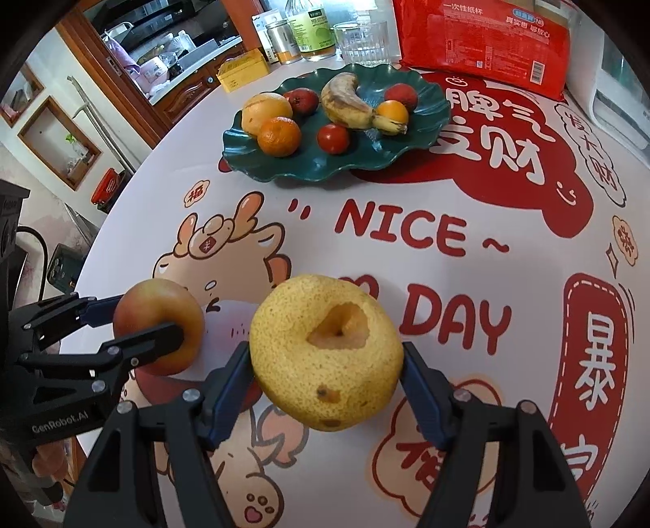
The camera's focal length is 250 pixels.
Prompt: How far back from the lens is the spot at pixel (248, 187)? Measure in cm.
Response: 21.6 centimetres.

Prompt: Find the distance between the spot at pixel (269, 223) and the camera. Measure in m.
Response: 0.191 metres.

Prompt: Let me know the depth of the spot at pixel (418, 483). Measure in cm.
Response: 9.7 centimetres.

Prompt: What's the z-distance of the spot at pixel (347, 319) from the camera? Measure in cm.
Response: 10.3 centimetres.

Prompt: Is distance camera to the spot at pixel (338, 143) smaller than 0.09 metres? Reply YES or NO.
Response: NO.

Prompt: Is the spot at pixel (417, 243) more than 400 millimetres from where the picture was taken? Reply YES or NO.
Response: NO.

